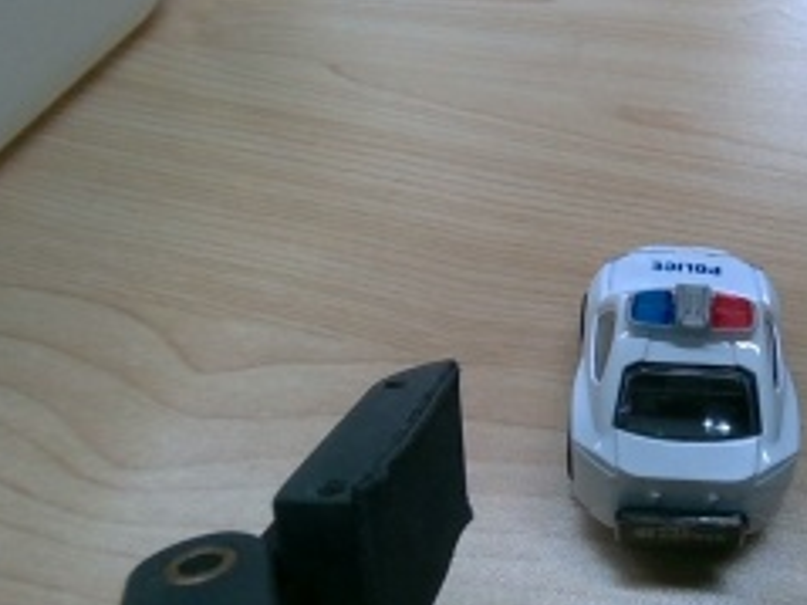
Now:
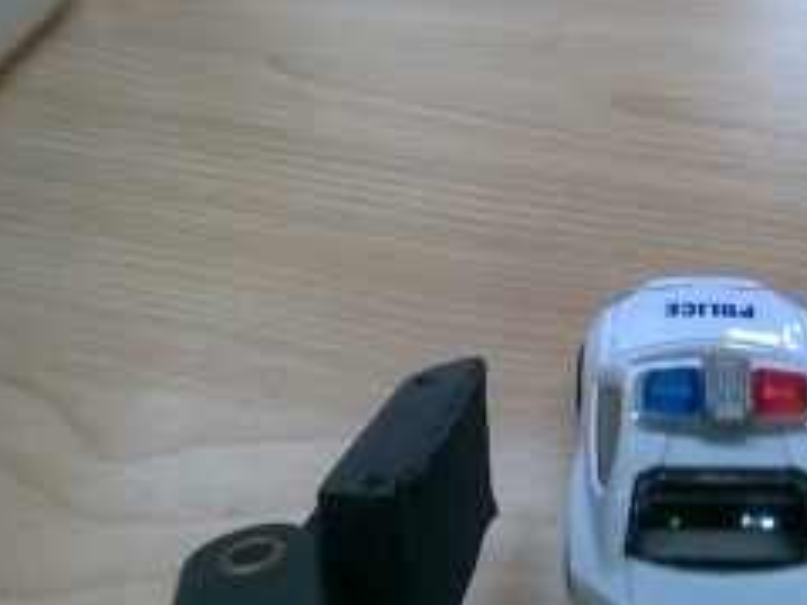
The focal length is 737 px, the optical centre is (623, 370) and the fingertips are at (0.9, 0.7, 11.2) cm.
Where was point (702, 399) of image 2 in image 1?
[674, 313]
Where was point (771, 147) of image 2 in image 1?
[745, 154]
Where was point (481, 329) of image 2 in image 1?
[503, 285]
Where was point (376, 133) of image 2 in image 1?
[419, 129]
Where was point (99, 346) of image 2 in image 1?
[191, 286]
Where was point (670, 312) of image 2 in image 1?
[655, 267]
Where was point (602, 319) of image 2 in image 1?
[602, 271]
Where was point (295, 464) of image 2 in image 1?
[351, 381]
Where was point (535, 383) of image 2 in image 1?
[546, 327]
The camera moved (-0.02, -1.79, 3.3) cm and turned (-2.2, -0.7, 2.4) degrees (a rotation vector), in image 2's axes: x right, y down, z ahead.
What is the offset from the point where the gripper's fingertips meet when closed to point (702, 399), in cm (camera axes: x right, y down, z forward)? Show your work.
Match in image 1: (674, 313)
Lens distortion: small
Corrected for the turn = (674, 313) rotated by (2.2, 0.7, -2.4) degrees = (680, 282)
Shift in y = 282 - 399 = -117 px
Pixels from centre = 282 - 370 = -88 px
Depth = (focal length * move down - pixels from centre * move ahead) / shift = (737 * (-1.79) - (-88) * 3.3) / (-117) = (-1319.23 - (-290.4)) / (-117) = -1028.83 / (-117) = 8.8 cm
Right of the camera = (x - centre x) * depth / focal length = (702 - 623) * 8.8 / 737 = 0.9 cm
Down from the camera = (y - centre y) * depth / focal length = (399 - 370) * 8.8 / 737 = 0.3 cm
From the fingertips = (right, down, depth) - fingertips = (0.9, 0.3, 8.8) - (0.9, 0.7, 11.2) = (0.0, -0.4, -2.4) cm
Between the fingers? maybe
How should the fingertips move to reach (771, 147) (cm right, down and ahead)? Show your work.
Match in image 1: (745, 154)
Lens distortion: small
Corrected for the turn = (745, 154) rotated by (2.2, 0.7, -2.4) degrees = (746, 117)
Shift in y = 117 - 147 = -30 px
Pixels from centre = 117 - 370 = -253 px
Depth = (focal length * move down - pixels from centre * move ahead) / shift = (737 * (-1.79) - (-253) * 3.3) / (-30) = (-1319.23 - (-834.9)) / (-30) = -484.33 / (-30) = 16.1 cm
Right of the camera = (x - centre x) * depth / focal length = (771 - 623) * 16.1 / 737 = 3.2 cm
Down from the camera = (y - centre y) * depth / focal length = (147 - 370) * 16.1 / 737 = -4.9 cm
From the fingertips = (right, down, depth) - fingertips = (3.2, -4.9, 16.1) - (0.9, 0.7, 11.2) = (2.3, -5.6, 4.9) cm
Between the fingers? no
